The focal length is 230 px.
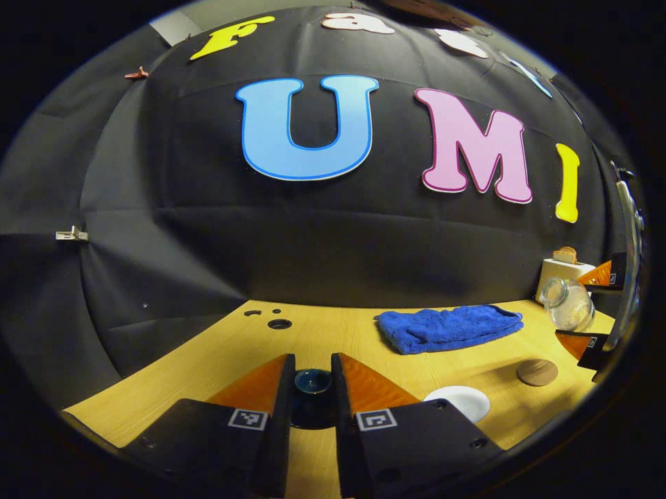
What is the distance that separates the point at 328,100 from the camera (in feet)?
1.271

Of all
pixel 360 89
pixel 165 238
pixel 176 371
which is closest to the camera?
pixel 176 371

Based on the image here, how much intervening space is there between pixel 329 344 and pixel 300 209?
320 mm

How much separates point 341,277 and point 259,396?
0.457 metres

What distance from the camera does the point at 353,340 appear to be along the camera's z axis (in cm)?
40.7

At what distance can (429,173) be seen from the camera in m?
0.418

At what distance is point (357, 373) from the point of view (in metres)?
0.112

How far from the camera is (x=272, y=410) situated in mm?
70

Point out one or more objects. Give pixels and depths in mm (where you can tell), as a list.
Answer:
- dark blue teacup lid (313, 387): 112 mm
- blue towel (450, 327): 382 mm
- open white teacup (459, 402)
- wooden table (197, 374): 228 mm
- clear water bottle (568, 306)
- round brown coaster (537, 372)

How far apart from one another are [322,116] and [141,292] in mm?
651

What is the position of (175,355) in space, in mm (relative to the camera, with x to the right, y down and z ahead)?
(-256, 203, 261)

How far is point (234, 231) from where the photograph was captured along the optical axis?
49.0 cm

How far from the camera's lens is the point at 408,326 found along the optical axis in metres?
0.389

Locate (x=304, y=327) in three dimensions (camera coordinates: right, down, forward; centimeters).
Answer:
(-6.1, 19.7, 46.2)

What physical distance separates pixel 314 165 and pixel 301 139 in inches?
2.98

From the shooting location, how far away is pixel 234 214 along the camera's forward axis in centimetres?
47.2

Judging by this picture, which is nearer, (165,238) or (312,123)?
(312,123)

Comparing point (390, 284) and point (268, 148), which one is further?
point (390, 284)
